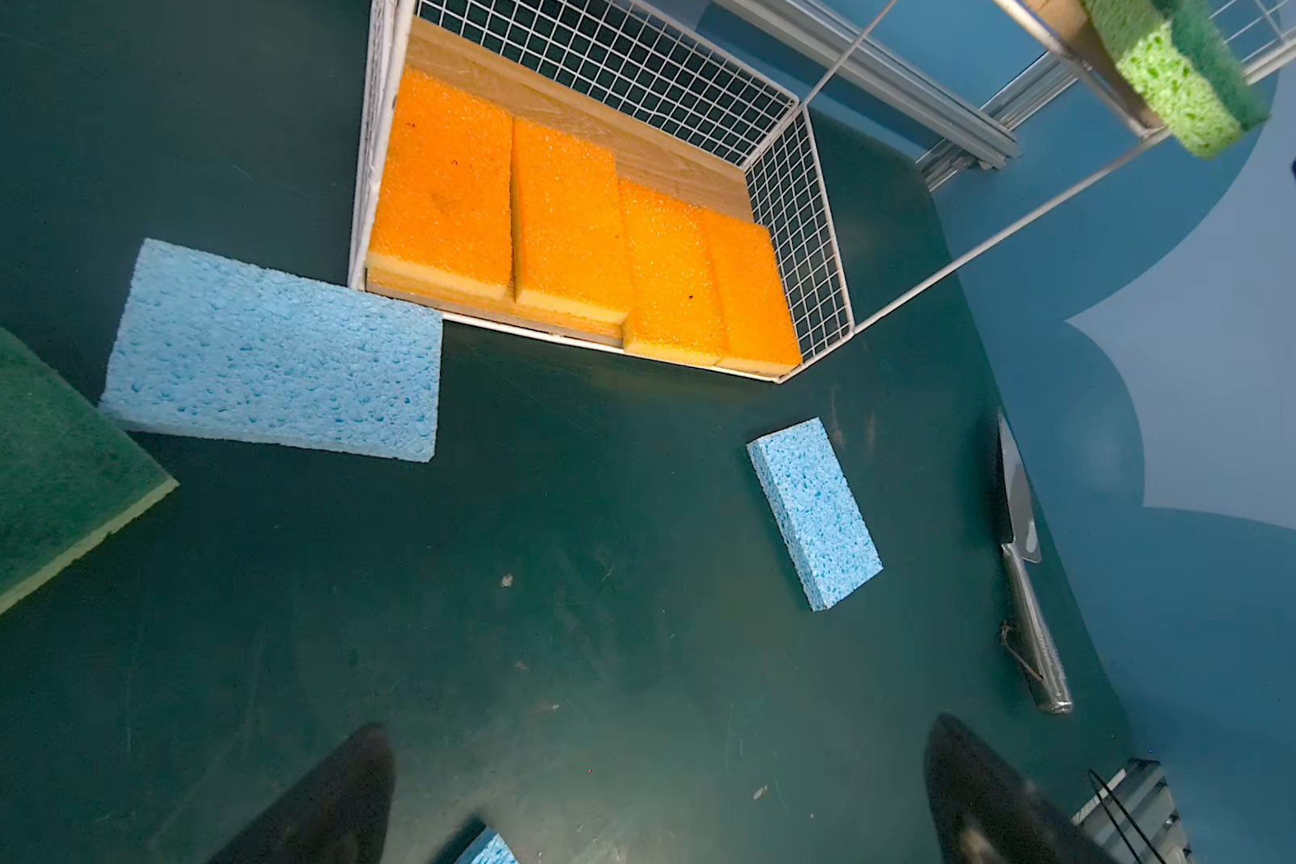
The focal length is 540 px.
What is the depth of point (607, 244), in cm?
32.6
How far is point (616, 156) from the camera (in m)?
0.388
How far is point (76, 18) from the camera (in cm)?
24.2
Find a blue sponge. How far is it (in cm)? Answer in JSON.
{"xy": [254, 353], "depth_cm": 22.9}
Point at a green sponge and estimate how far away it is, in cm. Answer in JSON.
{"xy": [1148, 12], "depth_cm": 17.3}
